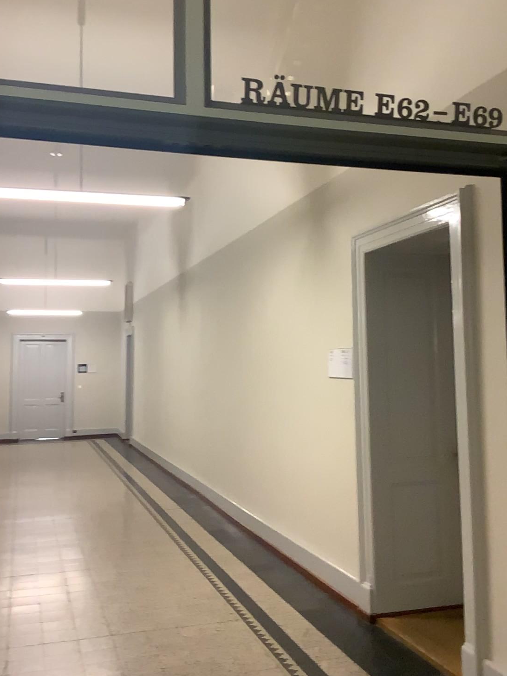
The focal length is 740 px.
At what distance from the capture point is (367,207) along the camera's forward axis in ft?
15.4

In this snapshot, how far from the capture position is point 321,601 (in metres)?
5.06

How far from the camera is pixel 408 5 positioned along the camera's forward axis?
4.32 metres

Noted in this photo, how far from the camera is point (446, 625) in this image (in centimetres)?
450

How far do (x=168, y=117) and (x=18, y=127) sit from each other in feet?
1.01

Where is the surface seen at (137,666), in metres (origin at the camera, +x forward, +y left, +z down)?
(4.04, 0.62, 1.75)

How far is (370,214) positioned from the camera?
4.65 metres

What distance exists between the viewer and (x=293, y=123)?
1.65 meters

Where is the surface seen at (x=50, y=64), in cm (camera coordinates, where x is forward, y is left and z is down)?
(151, 42, -56)

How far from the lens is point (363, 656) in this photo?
416 centimetres

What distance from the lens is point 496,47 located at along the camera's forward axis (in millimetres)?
3482

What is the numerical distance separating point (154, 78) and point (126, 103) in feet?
0.30

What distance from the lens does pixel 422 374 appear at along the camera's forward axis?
16.3 ft

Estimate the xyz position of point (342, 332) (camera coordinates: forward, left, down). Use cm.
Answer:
(488, -59, -4)

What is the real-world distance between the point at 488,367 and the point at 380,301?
135 centimetres

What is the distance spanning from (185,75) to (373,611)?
13.1 feet
